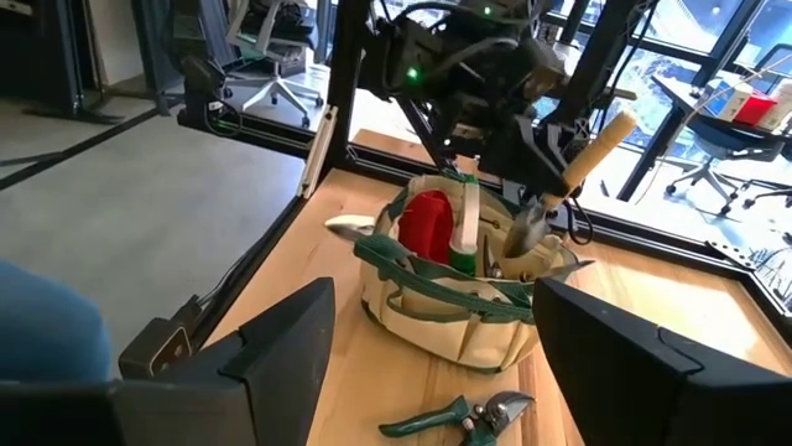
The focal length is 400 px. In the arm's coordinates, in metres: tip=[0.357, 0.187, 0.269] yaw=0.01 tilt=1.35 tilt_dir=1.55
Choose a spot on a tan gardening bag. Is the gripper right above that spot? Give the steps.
Tan gardening bag: at (460, 297)
Going straight down, the gripper lands: below the picture
Offset right in the picture ~ 0.060 m
Offset up in the picture ~ 0.160 m
Picture right, in the arm's axes = (cos(yaw), sin(yaw)) = (cos(0.01), sin(0.01)) = (1.000, 0.010)
Picture up, in the arm's axes = (-sin(yaw), cos(yaw)) = (-0.010, 1.000)
Move = offset right * picture right + offset up * picture up = 0.060 * (1.000, 0.010) + 0.160 * (-0.010, 1.000) = (0.058, 0.161) m
Target = tip + move = (0.357, 0.187) + (0.058, 0.161) = (0.415, 0.348) m
Length of the move = sqrt(0.058**2 + 0.161**2) = 0.171 m
Lined up (within 0.02 m)? 0.171 >= 0.02, so no
